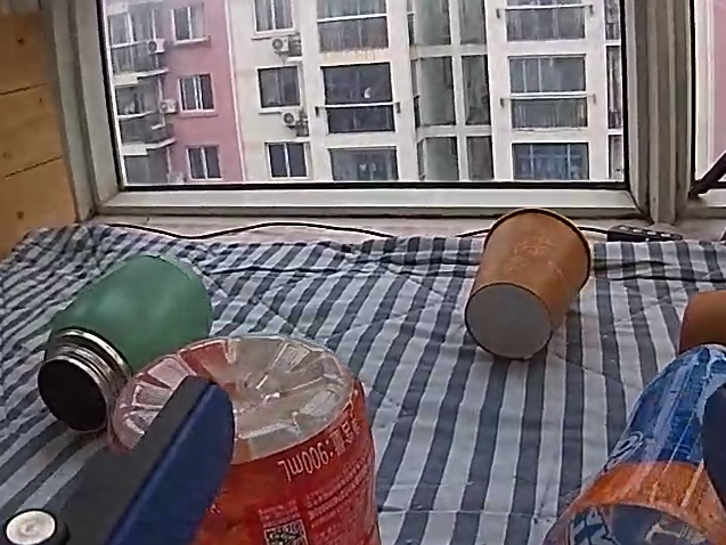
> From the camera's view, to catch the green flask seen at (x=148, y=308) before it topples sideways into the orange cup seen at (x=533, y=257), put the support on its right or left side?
Right
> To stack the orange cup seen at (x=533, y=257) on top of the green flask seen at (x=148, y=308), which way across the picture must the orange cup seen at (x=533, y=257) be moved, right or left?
Left
